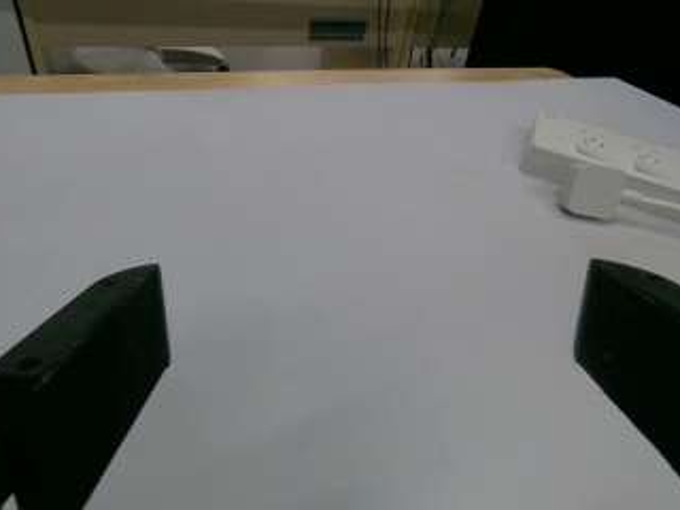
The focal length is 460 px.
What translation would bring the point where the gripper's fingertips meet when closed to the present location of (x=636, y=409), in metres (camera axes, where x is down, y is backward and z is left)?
(0.021, 0.030, -0.046)

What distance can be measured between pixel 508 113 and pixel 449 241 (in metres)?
0.266

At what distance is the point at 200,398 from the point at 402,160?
9.73 inches

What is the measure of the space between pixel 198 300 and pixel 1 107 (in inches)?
9.62

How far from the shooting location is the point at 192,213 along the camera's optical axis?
261mm

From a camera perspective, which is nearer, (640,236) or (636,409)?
(636,409)

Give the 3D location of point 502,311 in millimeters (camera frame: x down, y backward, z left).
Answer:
(29, -244, -85)

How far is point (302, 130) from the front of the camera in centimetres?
36.9

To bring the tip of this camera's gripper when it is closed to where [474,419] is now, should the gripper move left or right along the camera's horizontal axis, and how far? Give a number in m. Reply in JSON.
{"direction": "right", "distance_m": 0.049}

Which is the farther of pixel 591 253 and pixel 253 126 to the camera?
pixel 253 126

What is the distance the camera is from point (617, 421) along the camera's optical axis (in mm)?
201

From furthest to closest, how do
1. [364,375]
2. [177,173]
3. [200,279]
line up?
[177,173] → [200,279] → [364,375]

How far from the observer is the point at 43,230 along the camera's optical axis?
0.229 metres

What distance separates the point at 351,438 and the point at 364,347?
0.045 metres

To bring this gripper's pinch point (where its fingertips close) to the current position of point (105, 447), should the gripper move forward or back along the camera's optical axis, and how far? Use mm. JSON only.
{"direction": "back", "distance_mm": 41}

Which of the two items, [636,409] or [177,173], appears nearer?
[636,409]

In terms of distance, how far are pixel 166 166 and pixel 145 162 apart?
0.57 inches

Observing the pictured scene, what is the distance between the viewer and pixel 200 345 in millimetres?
193

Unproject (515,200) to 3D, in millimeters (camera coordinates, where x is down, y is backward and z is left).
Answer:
(-39, -339, -127)

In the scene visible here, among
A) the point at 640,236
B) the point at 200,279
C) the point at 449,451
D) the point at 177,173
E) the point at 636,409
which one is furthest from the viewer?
the point at 640,236

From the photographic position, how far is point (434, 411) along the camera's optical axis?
0.619 ft

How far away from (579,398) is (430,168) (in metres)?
0.201

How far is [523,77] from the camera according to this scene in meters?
0.638

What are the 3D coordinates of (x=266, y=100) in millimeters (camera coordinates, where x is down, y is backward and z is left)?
(-136, -404, 65)

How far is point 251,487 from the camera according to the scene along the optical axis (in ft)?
0.501

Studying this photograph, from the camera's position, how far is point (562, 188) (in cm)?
34.1

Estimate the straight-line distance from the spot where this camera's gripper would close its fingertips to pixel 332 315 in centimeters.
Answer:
11.0
